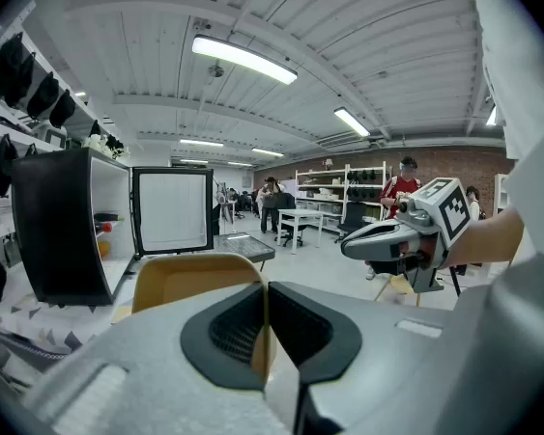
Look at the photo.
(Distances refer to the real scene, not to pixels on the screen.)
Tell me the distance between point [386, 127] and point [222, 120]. 3.85 m.
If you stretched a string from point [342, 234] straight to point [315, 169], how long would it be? 2.35 m.
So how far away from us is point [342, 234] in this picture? 3.65 m.
